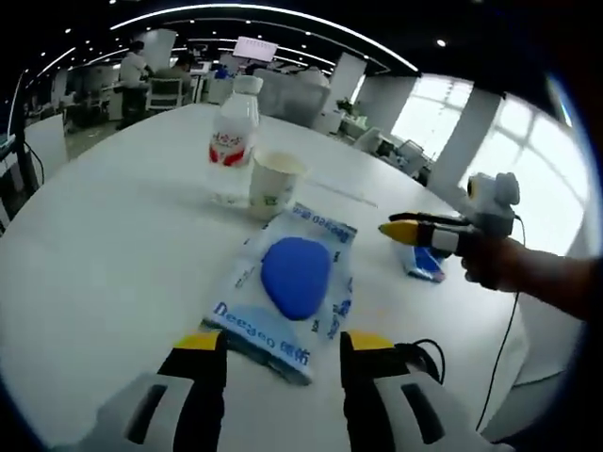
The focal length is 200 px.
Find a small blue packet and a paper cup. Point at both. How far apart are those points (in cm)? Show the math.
Small blue packet: at (424, 264), depth ≈ 30.6 cm
Paper cup: at (272, 184), depth ≈ 24.4 cm
Gap in the image plane ≈ 29.0 cm
Depth gap = 30.6 − 24.4 = 6.2 cm
Distance = √(gap in the image plane² + depth gap²) = √(29.0² + 6.2²) = 29.7 cm
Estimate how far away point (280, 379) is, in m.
0.14
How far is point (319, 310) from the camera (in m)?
0.20
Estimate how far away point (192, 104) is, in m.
0.67
